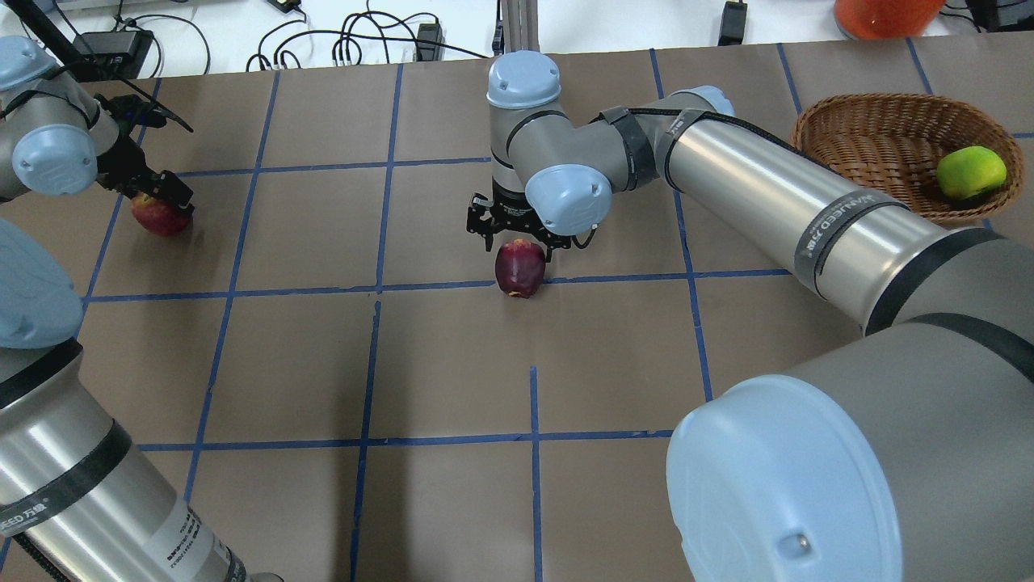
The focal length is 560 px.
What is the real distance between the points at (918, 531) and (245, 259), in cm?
95.3
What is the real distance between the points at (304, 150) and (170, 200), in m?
0.233
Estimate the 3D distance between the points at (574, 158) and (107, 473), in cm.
45.3
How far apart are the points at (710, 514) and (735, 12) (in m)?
1.215
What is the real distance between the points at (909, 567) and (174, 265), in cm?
103.2
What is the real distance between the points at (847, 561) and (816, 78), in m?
1.035
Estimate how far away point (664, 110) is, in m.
0.550
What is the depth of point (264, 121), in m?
1.047
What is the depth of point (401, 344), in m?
0.856
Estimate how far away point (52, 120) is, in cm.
63.8
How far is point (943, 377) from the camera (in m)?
0.232
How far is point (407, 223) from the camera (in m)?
0.943
